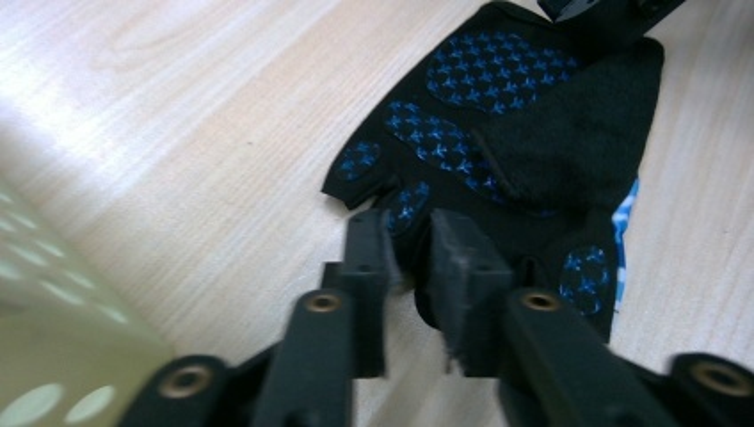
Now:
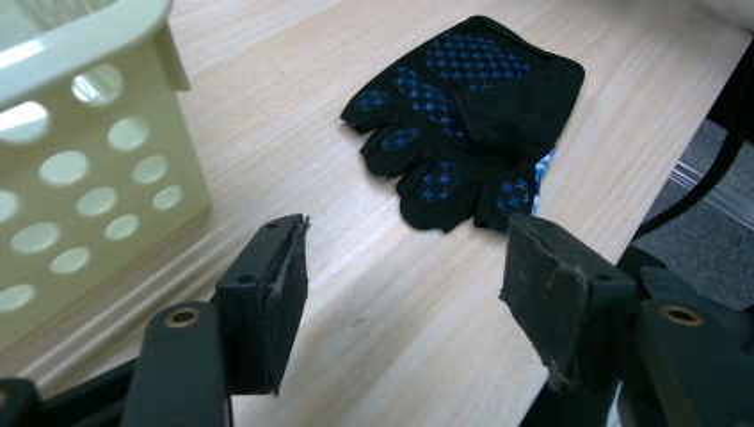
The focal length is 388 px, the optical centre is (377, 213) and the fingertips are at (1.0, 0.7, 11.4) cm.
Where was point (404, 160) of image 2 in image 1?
[418, 244]
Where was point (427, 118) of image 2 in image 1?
[439, 168]
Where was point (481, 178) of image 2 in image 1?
[530, 255]
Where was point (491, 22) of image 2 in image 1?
[511, 7]
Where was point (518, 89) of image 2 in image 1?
[565, 102]
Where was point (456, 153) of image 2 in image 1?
[486, 215]
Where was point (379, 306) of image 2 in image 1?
out of view
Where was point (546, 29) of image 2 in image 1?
out of view
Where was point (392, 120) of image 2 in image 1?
[389, 182]
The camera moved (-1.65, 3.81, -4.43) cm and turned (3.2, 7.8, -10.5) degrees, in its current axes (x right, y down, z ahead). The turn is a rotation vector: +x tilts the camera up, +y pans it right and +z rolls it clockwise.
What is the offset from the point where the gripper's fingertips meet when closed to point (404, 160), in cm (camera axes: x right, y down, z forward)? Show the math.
Same point in image 1: (418, 244)
Lens distortion: small
Corrected for the turn = (418, 244) rotated by (-3.2, -7.8, 10.5) degrees = (357, 268)
Disparity in y = 268 - 160 = 108 px
Pixels from centre = 268 - 213 = 55 px
Depth = (focal length * move down - pixels from centre * move ahead) / disparity = (388 * 3.81 - 55 * (-4.43)) / 108 = (1478.28 - (-243.65)) / 108 = 1721.93 / 108 = 15.9 cm
Right of the camera = (x - centre x) * depth / focal length = (404 - 377) * 15.9 / 388 = 1.1 cm
Down from the camera = (y - centre y) * depth / focal length = (160 - 213) * 15.9 / 388 = -2.2 cm
Offset = (right, down, depth) - fingertips = (1.1, -2.2, 15.9) - (1.0, 0.7, 11.4) = (0.1, -2.9, 4.5) cm
Is that point where the fingertips would close? no
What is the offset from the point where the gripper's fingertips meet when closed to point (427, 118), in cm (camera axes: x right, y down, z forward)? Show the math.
Same point in image 1: (439, 168)
Lens distortion: small
Corrected for the turn = (439, 168) rotated by (-3.2, -7.8, 10.5) degrees = (391, 197)
Disparity in y = 197 - 118 = 79 px
Pixels from centre = 197 - 213 = -16 px
Depth = (focal length * move down - pixels from centre * move ahead) / disparity = (388 * 3.81 - (-16) * (-4.43)) / 79 = (1478.28 - 70.88) / 79 = 1407.4 / 79 = 17.8 cm
Right of the camera = (x - centre x) * depth / focal length = (427 - 377) * 17.8 / 388 = 2.3 cm
Down from the camera = (y - centre y) * depth / focal length = (118 - 213) * 17.8 / 388 = -4.4 cm
Offset = (right, down, depth) - fingertips = (2.3, -4.4, 17.8) - (1.0, 0.7, 11.4) = (1.3, -5.1, 6.4) cm
Is that point where the fingertips would close? no
